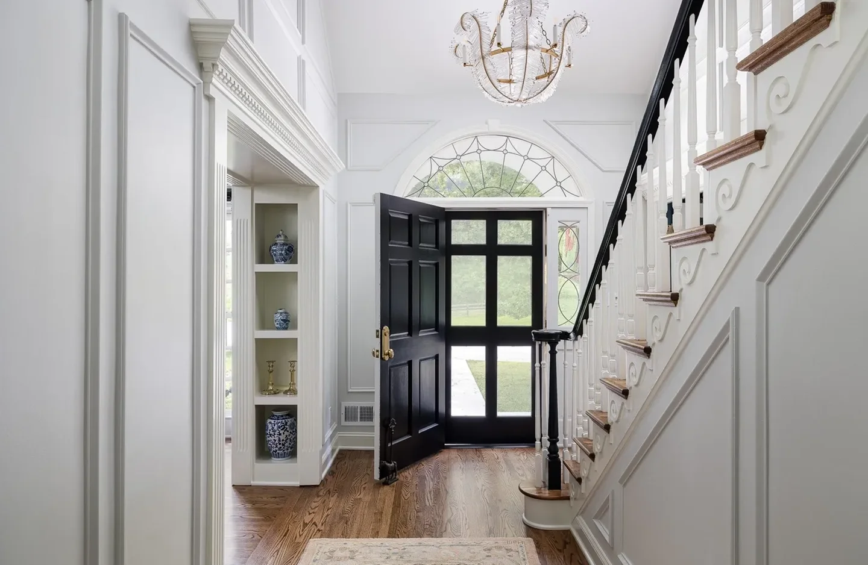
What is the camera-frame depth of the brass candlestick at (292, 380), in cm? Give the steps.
Edges: (290, 360), (290, 395)
True span parallel to the image plane ≈ 24.6 cm
Apparent span = 395 − 360 = 35 px
Focal length ≈ 540 px
Depth = focal length × true span ÷ apparent span = 540 × 24.6 ÷ 35 = 379.5 cm
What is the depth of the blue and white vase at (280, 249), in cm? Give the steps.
Edges: (281, 230), (281, 263)
True span parallel to the image plane ≈ 23.3 cm
Apparent span = 263 − 230 = 33 px
Depth = focal length × true span ÷ apparent span = 540 × 23.3 ÷ 33 = 381.3 cm
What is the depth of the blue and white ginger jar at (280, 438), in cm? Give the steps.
Edges: (280, 410), (281, 460)
True span parallel to the image plane ≈ 34.3 cm
Apparent span = √((281 − 280)² + (460 − 410)²) = 50 px
Depth = focal length × true span ÷ apparent span = 540 × 34.3 ÷ 50 = 370.4 cm
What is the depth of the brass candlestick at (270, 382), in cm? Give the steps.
Edges: (270, 360), (270, 395)
True span parallel to the image plane ≈ 24.4 cm
Apparent span = 395 − 360 = 35 px
Depth = focal length × true span ÷ apparent span = 540 × 24.4 ÷ 35 = 376.5 cm
